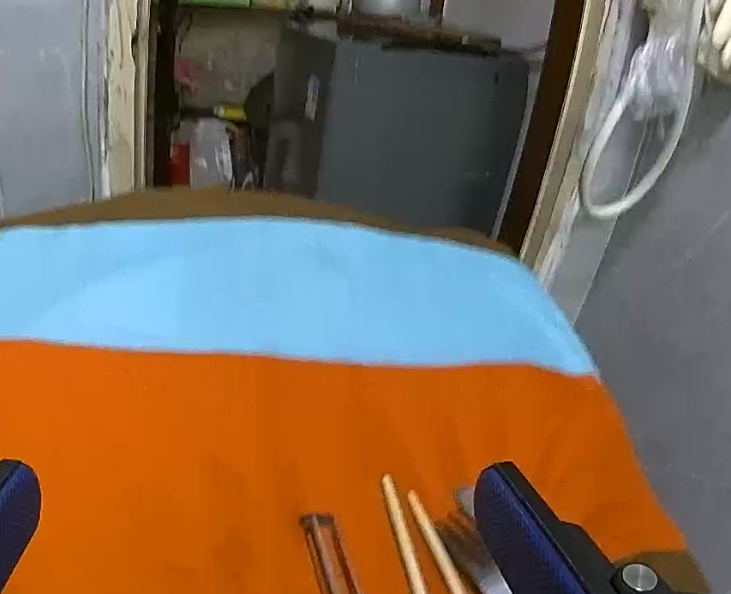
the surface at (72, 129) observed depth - 60cm.
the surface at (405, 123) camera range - 110cm.
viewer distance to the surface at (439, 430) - 28cm.
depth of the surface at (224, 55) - 175cm.
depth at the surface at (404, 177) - 117cm.
